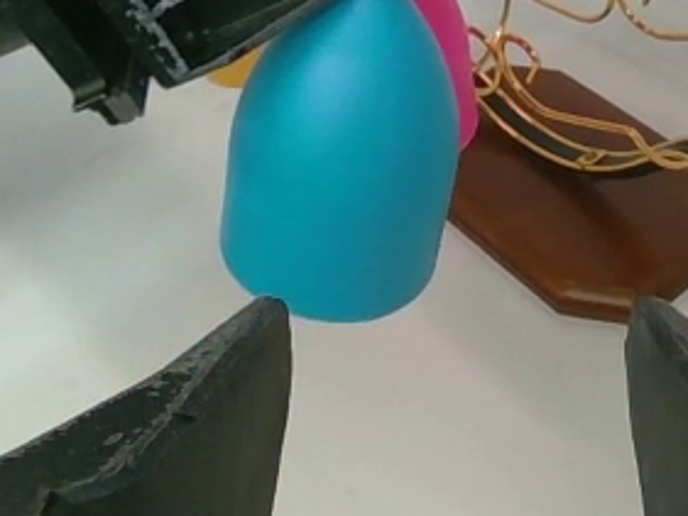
Say which is nearer to the lens: the spot at (598, 302) or the spot at (380, 187).
Answer: The spot at (380, 187)
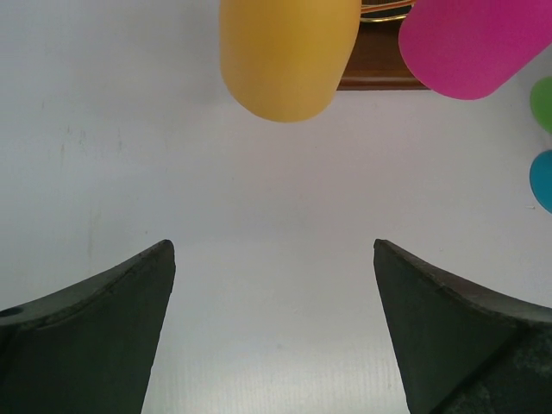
Say which is nearer to the lens: the spot at (286, 23) or the spot at (25, 341).
Answer: The spot at (25, 341)
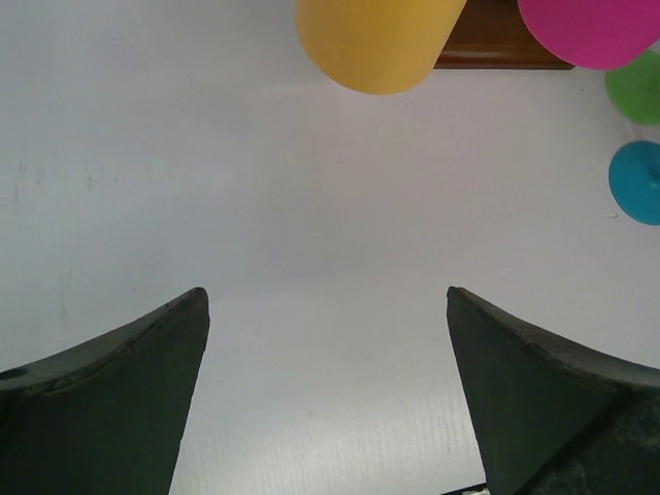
Say which is nearer to the lens: the spot at (184, 446) or the spot at (144, 23).
Answer: The spot at (184, 446)
